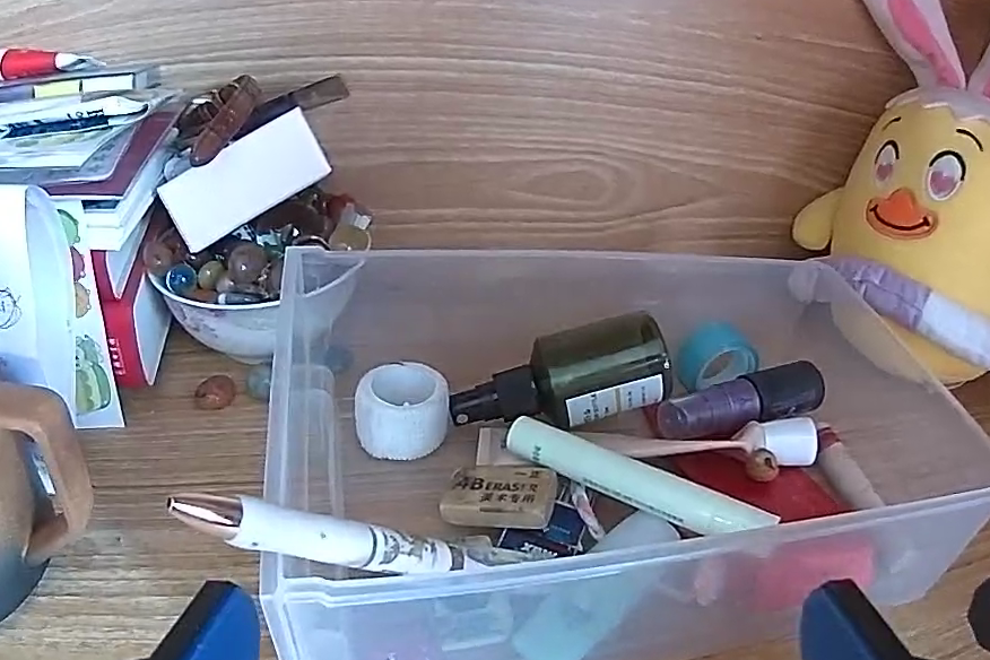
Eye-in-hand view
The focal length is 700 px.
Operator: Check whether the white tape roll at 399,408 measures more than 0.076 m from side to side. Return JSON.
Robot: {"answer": false}
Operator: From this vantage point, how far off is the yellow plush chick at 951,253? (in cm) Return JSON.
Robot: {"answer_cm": 31.8}
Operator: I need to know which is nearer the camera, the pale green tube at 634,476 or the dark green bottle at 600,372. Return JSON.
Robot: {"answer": "pale green tube"}
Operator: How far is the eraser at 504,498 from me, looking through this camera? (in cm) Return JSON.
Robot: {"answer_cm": 25.1}
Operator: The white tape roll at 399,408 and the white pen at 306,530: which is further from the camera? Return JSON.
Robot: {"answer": "white tape roll"}
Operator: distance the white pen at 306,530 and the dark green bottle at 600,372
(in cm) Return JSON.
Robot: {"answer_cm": 16.7}
